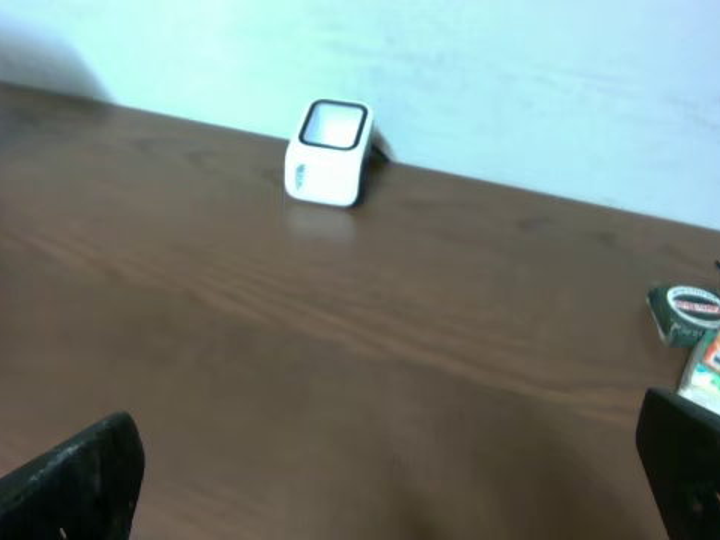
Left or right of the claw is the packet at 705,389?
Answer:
Right.
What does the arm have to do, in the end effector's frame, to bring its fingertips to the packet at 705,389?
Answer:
25.1 cm to the right, 16.8 cm down and 22.9 cm forward.
